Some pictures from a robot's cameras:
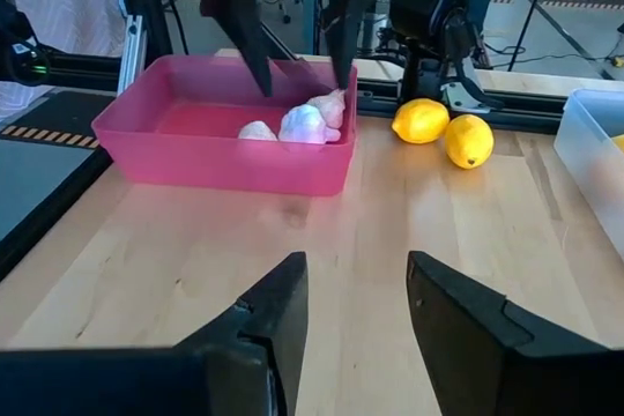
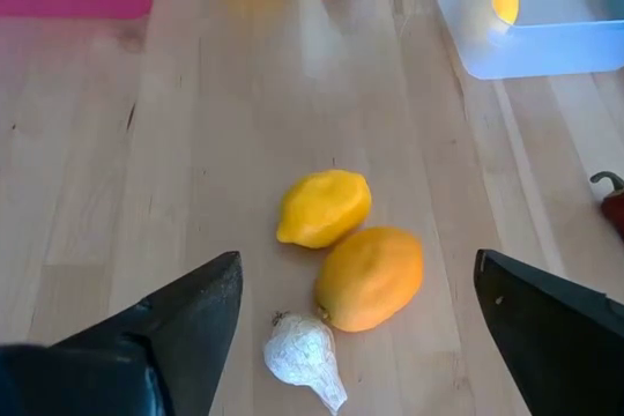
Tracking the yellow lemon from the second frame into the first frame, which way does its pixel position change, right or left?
Right
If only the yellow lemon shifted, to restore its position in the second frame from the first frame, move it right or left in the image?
Left
